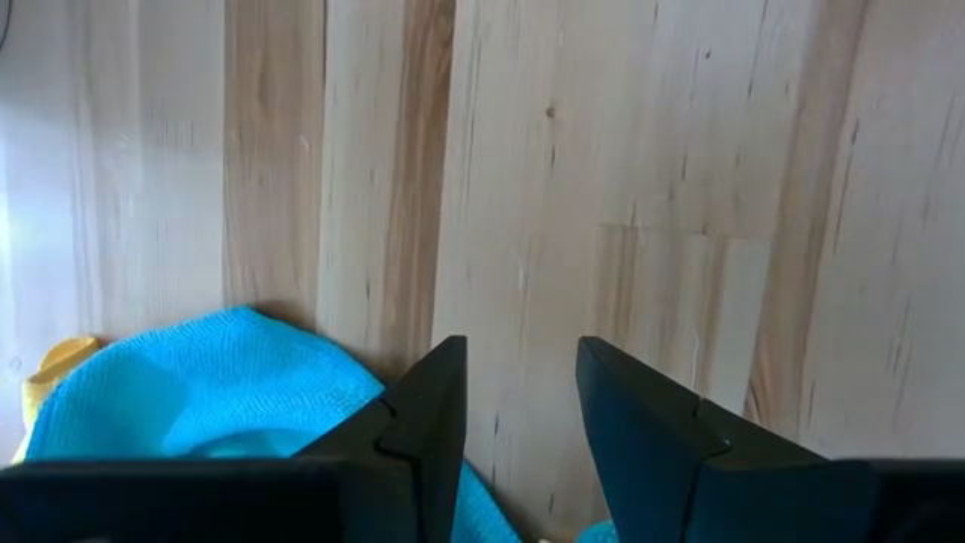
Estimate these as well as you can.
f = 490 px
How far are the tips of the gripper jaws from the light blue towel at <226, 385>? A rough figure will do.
Something like 5 inches.
